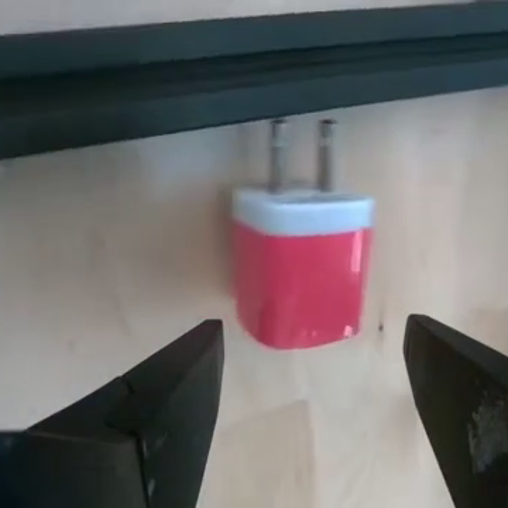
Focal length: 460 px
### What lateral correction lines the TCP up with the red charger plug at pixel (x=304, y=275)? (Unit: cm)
Left 0.4 cm.

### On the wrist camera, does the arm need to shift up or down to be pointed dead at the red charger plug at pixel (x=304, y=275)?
Up.

